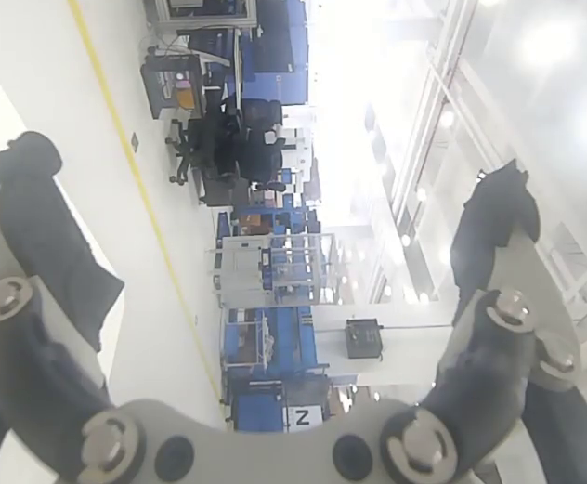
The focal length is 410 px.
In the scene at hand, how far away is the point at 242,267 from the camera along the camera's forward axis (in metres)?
6.434

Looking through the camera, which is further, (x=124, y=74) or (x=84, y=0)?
(x=124, y=74)

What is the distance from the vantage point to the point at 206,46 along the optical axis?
325.3 cm

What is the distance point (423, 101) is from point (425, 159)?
96.8cm

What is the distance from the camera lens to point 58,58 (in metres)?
1.827

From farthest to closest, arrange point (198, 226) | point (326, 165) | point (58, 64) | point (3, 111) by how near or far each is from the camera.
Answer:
point (326, 165) → point (198, 226) → point (58, 64) → point (3, 111)

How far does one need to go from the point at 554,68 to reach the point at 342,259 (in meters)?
4.158

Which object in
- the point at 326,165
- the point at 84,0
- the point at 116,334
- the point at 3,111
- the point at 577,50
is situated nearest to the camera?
the point at 3,111

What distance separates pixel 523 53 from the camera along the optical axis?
4.448m

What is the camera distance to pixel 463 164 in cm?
615.0

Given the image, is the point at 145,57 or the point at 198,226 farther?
the point at 198,226

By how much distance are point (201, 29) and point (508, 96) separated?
12.366ft

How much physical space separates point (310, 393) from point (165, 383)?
343.0cm

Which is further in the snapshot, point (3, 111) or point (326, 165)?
point (326, 165)

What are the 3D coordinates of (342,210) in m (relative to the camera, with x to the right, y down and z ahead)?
(0.790, -0.614, 6.892)

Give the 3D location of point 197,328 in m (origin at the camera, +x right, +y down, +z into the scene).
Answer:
(-1.142, 0.923, 5.083)

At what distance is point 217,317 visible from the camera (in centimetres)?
656.3

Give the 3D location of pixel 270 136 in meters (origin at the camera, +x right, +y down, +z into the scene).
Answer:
(-0.269, -1.258, 4.573)

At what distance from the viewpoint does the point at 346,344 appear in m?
7.205

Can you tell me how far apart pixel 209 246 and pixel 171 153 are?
86.00 inches

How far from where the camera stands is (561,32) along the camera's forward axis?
12.730 ft

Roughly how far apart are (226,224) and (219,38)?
3.630 meters

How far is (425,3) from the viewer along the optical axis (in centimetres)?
554.3
